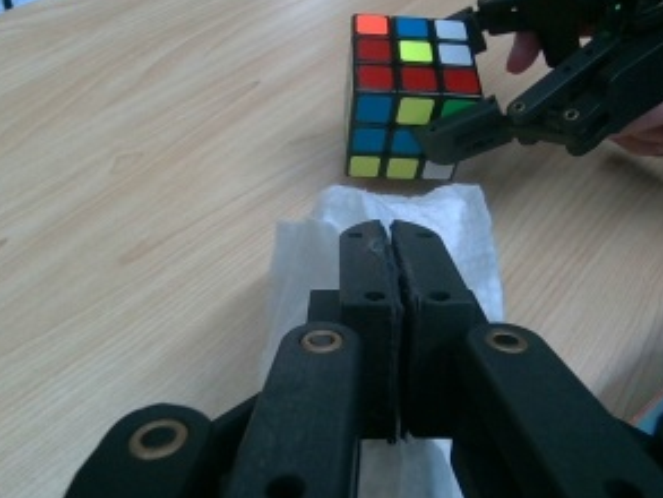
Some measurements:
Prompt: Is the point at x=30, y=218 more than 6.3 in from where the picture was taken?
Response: yes

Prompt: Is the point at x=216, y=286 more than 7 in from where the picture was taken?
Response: yes

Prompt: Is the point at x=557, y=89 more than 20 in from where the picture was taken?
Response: no

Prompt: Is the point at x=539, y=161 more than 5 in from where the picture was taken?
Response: yes

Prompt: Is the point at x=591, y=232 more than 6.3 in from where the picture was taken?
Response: yes

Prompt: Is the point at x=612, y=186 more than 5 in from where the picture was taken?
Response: yes

